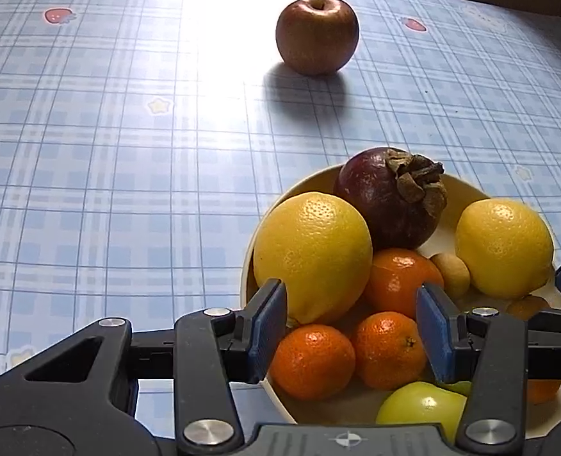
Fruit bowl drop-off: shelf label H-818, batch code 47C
[request] is the camera less than 63cm away from the desk at (40, 102)
(yes/no)
[reply] yes
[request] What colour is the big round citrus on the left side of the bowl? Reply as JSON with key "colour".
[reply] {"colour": "yellow"}
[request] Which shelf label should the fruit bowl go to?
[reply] Shelf H-818
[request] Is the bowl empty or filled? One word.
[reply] Filled
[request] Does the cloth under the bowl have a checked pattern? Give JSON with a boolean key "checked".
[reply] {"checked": true}
